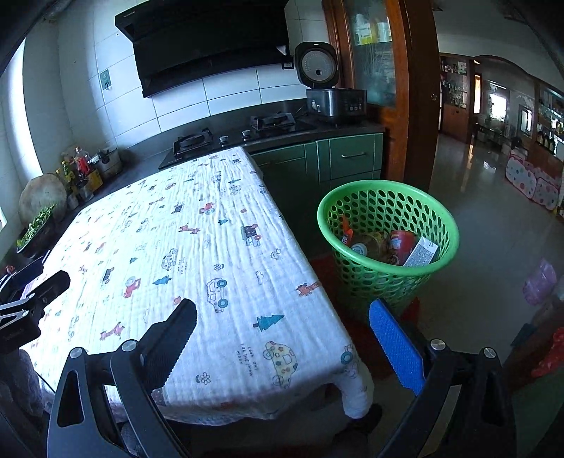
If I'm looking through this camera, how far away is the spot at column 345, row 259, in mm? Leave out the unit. 334
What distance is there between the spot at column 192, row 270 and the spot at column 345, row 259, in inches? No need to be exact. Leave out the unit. 9
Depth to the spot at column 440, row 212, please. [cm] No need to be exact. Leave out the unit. 34
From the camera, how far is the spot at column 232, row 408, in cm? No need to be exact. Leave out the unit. 16
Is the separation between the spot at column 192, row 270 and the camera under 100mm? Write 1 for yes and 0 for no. 0
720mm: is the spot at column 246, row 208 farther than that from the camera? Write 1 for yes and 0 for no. 0
